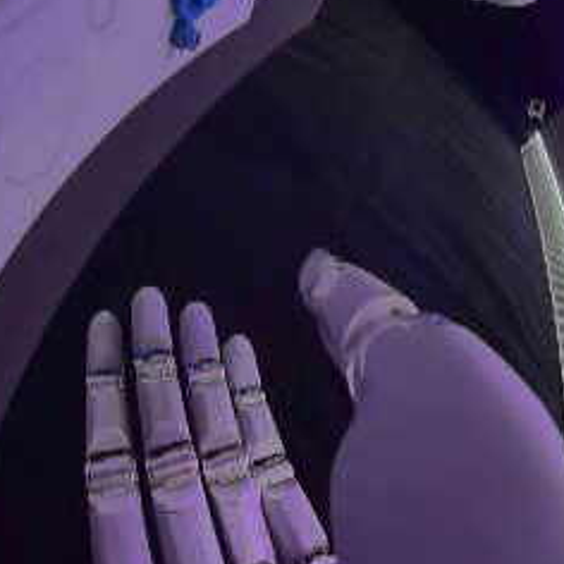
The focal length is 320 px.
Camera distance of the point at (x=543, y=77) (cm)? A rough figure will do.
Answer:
About 209 cm.
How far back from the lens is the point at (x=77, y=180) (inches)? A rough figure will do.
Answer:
The depth is 9 in.
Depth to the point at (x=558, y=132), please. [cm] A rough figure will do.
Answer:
Estimated at 215 cm.
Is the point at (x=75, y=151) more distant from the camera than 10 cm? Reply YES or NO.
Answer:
YES
